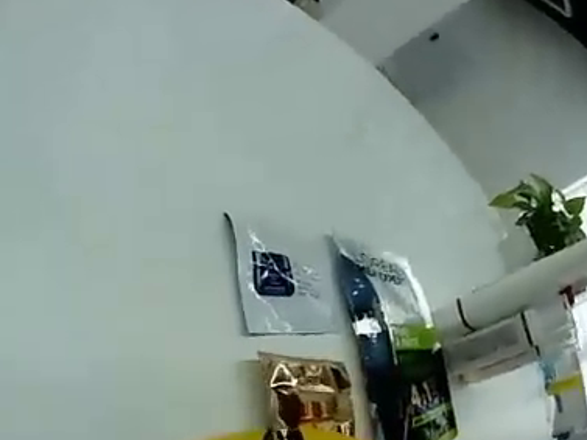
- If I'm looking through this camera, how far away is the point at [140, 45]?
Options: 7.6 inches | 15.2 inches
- 7.6 inches
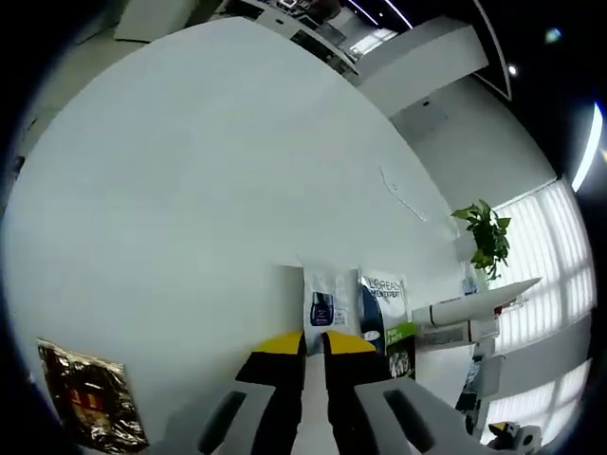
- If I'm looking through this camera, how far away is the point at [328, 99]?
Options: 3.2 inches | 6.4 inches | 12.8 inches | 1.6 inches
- 12.8 inches
